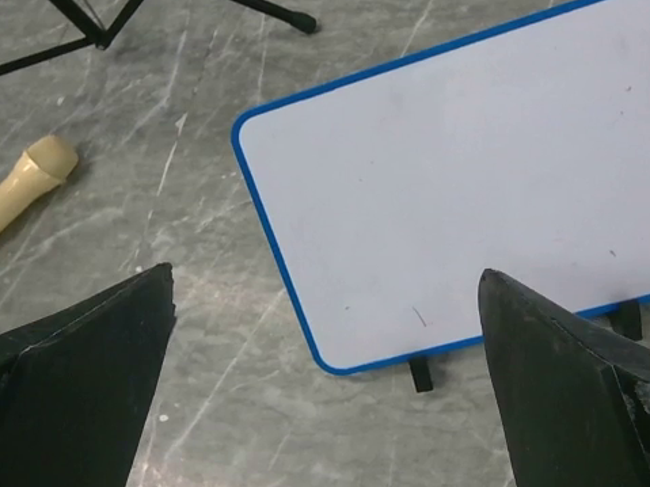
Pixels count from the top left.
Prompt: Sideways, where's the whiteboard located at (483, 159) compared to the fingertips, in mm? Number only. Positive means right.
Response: +97

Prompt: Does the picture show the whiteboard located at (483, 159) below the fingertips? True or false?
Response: false

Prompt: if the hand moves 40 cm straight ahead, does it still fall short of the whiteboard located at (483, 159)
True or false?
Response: false

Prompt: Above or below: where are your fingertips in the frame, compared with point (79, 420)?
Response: above

